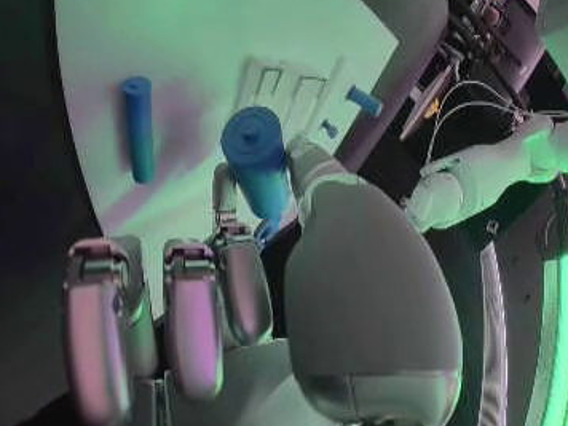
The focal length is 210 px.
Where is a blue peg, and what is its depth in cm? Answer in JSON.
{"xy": [138, 125], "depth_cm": 8.7}
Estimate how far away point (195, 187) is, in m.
0.177
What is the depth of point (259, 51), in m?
0.129
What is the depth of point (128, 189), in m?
0.124
